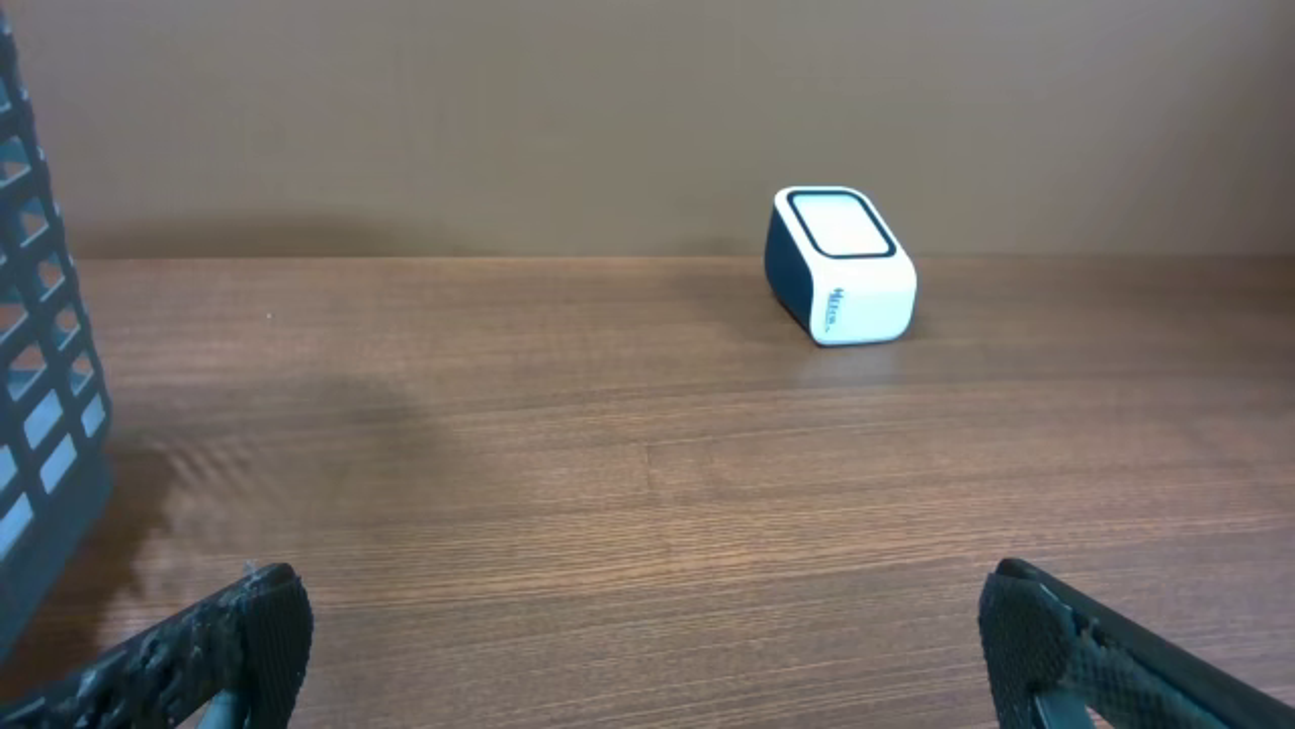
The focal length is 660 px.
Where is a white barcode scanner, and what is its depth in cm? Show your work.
Position in the image: (838, 266)
Opposite edges: (765, 266), (913, 266)
Apparent span = 913 − 765 = 148 px
Physical span ≈ 11.4 cm
Distance = focal length × physical span ÷ apparent span = 660 × 11.4 ÷ 148 = 50.8 cm
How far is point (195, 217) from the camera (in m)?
0.537
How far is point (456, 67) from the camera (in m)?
0.510
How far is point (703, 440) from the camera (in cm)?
39.2
